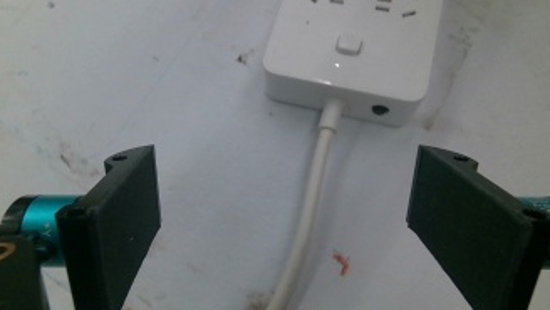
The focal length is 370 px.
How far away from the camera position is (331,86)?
7.52 inches

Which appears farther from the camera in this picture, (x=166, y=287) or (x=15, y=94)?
(x=15, y=94)

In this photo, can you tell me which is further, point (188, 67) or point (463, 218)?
point (188, 67)

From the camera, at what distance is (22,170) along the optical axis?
0.216 m

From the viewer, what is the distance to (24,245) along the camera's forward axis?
0.210 ft

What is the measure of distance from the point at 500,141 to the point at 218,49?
17.5cm

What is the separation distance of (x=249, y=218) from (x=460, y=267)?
12.4 centimetres

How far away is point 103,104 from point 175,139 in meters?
0.057

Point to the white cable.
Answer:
[307, 215]

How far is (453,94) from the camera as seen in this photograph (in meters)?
0.218

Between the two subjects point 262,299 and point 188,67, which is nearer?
point 262,299

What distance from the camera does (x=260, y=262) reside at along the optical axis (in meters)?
0.190

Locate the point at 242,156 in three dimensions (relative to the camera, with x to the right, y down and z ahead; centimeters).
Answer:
(-1.9, 0.1, 21.2)

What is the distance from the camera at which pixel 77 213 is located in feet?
0.226

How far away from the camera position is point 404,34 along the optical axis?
0.199 m

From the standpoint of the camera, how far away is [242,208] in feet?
0.659

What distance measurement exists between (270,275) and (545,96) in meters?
0.184

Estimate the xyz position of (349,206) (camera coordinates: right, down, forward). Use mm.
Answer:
(40, 28, 198)
